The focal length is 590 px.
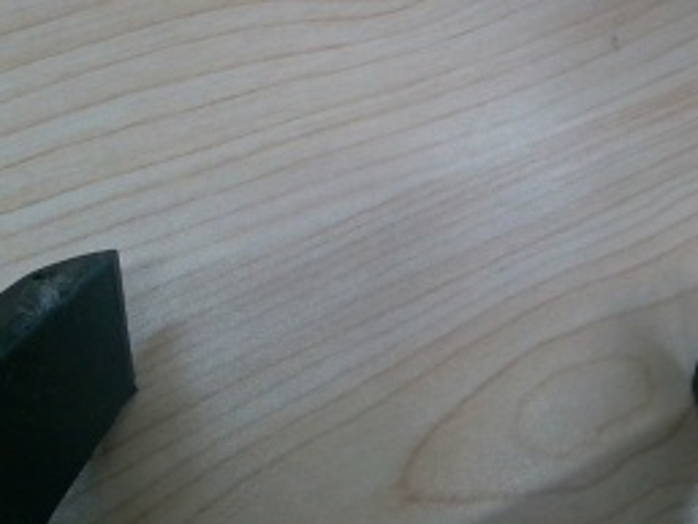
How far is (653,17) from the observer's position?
13.0 cm

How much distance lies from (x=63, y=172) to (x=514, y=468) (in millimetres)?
97

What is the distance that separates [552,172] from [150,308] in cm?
7.9

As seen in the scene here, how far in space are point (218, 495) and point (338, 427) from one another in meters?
0.021

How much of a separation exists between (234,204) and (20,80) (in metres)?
0.056

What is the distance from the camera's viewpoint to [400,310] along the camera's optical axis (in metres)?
0.102

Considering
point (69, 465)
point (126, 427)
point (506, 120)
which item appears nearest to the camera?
point (69, 465)

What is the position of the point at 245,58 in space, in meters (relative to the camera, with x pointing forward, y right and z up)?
(0.126, -0.022, 0.043)

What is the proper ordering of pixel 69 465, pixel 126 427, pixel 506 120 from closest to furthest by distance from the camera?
pixel 69 465, pixel 126 427, pixel 506 120

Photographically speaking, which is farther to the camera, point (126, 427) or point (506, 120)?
point (506, 120)

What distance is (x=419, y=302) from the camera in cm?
10.3

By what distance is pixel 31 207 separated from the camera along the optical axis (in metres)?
0.111

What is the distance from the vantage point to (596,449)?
92mm

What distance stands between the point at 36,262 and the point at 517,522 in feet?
0.303

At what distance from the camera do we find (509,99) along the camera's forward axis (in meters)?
0.121

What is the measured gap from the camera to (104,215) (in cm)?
11.0

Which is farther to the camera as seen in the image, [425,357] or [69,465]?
[425,357]

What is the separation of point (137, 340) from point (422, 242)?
0.052 meters

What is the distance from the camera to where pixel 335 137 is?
117 millimetres

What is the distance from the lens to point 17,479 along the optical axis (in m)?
0.065

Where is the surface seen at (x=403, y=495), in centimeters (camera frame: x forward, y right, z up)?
(9.0, 0.8, -3.6)

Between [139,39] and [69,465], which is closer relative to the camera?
[69,465]

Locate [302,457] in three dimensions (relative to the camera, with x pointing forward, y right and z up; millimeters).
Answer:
(92, -7, -31)
